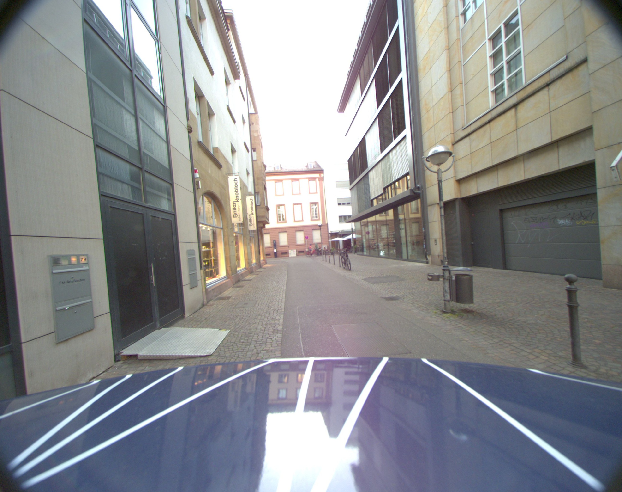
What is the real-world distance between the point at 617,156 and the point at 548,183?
1.92m

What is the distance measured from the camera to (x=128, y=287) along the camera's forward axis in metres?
3.40

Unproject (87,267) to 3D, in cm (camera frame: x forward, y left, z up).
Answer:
(281, 288, -24)

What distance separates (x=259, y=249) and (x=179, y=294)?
504 inches

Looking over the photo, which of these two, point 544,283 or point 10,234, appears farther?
point 544,283

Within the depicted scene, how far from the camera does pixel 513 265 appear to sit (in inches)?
314

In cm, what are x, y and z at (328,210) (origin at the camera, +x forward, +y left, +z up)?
(3580, -266, 616)

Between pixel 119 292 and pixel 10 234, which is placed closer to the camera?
pixel 10 234

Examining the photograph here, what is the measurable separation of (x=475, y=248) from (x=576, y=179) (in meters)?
3.97

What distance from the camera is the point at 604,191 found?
4.97m

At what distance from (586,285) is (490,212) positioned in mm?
3646

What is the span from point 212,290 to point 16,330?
18.7ft

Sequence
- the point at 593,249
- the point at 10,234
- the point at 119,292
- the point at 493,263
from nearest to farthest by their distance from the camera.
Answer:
the point at 10,234, the point at 119,292, the point at 593,249, the point at 493,263

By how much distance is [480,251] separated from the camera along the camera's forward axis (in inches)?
366

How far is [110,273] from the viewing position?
3.14 meters

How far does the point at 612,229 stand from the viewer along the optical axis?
4.93 m

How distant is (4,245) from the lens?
2.02 metres

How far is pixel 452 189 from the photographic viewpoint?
31.5 feet

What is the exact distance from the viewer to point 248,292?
28.3 ft

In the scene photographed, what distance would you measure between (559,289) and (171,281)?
9.78 m

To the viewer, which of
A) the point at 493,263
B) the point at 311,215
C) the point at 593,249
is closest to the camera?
the point at 593,249

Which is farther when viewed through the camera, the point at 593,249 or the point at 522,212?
the point at 522,212

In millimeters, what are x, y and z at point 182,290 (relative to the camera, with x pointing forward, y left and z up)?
(5064, 3018, -967)
